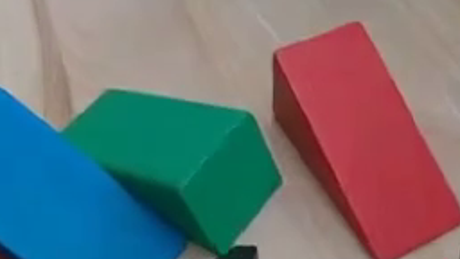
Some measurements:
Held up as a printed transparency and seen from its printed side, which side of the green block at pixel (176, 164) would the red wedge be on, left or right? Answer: Right
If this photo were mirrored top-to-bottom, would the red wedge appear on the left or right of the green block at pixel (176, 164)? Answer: Right
